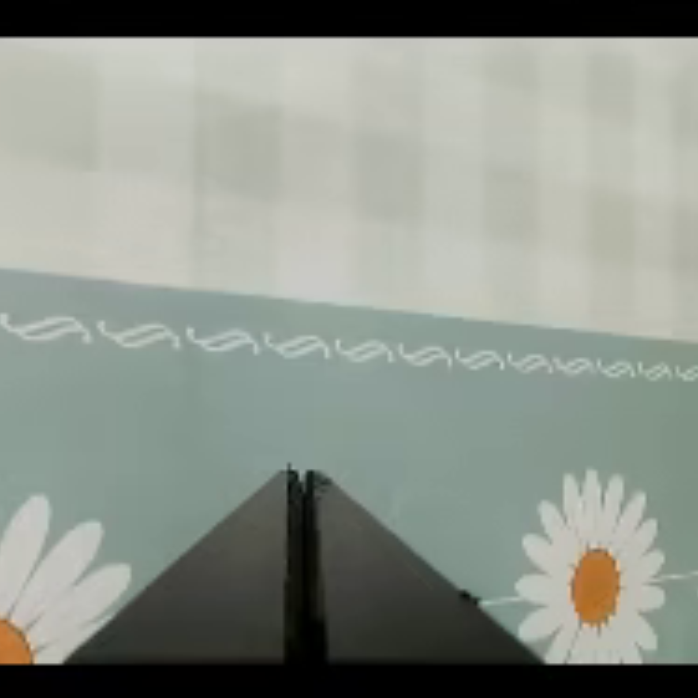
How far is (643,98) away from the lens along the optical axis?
20.05 inches

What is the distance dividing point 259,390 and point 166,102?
11.5 cm

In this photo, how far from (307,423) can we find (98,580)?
0.104 metres

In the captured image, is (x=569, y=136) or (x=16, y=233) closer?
(x=16, y=233)

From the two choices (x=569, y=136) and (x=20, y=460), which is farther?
(x=569, y=136)

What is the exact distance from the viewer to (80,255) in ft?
1.021

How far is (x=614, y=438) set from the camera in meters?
0.481

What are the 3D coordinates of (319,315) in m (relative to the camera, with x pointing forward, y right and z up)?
(0.371, -0.012, 0.014)

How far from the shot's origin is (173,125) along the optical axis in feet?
1.098

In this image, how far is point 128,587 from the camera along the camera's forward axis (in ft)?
1.035

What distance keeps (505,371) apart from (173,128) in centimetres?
19.7

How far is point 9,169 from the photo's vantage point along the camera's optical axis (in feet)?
0.976

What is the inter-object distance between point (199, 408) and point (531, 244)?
20.0cm

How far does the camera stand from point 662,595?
49.8 cm

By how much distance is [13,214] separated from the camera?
0.298 m

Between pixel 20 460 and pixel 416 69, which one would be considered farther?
pixel 416 69

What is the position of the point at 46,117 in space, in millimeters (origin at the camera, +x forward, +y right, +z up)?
(306, -104, 80)

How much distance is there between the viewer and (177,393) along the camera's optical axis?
0.331 metres

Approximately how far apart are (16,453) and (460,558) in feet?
0.685

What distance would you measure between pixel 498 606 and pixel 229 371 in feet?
0.594

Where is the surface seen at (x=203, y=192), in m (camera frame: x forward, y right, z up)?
(0.341, -0.055, 0.060)
